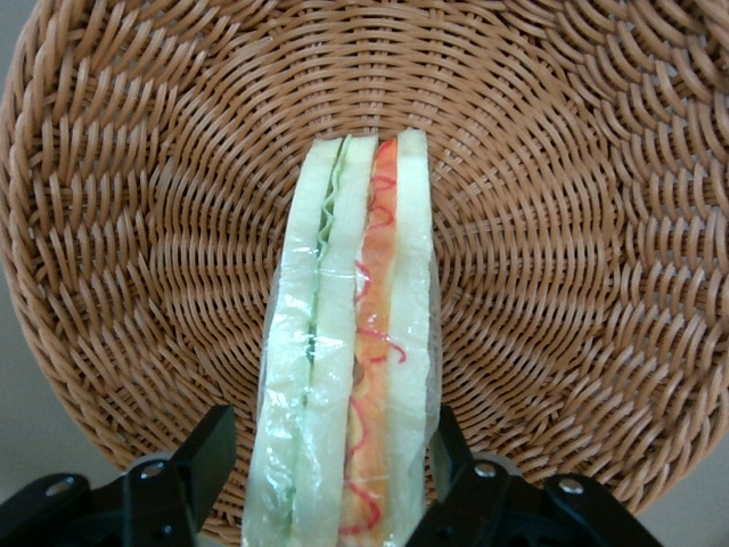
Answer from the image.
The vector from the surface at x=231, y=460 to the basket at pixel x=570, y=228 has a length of 6.5 inches.
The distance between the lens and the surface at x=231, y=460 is 6.0 inches.
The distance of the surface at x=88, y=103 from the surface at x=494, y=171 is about 6.5 inches.
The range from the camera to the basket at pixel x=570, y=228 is 7.6 inches.
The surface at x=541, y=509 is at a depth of 4.0 inches.
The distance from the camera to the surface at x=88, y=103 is 6.7 inches.
